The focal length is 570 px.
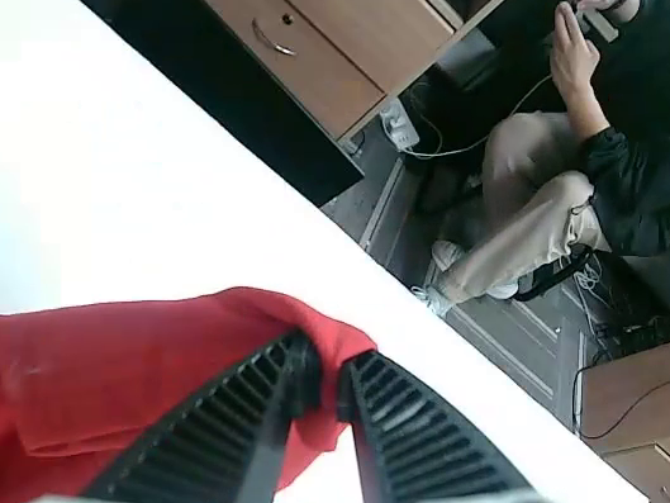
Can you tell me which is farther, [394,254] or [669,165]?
[394,254]

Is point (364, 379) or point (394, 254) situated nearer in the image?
point (364, 379)

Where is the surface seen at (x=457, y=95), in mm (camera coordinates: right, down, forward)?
(410, -519, 1904)

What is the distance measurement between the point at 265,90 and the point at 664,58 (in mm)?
898

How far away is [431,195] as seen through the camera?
1782 mm

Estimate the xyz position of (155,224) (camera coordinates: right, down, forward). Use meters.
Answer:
(-0.112, -0.016, 0.361)

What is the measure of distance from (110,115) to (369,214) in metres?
1.25

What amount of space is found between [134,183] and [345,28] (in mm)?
848

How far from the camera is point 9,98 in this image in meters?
0.34

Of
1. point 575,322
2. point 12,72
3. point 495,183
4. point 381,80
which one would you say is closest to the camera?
point 12,72

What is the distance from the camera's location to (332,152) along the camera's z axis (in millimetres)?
1063

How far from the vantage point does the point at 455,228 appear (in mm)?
1652

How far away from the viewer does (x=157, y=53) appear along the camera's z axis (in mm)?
1082

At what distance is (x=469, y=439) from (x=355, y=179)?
1.01 metres

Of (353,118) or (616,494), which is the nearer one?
(616,494)

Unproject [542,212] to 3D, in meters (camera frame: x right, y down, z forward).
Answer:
(0.453, -0.086, 1.232)

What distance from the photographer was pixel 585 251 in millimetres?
1641

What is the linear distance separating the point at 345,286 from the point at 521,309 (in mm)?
1549

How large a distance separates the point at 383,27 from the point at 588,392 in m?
1.44

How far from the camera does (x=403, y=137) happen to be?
180.9 centimetres

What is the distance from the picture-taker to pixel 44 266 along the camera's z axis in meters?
0.31

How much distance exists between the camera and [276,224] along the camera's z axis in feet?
1.37

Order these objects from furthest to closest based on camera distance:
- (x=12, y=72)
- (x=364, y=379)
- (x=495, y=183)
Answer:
(x=495, y=183), (x=12, y=72), (x=364, y=379)
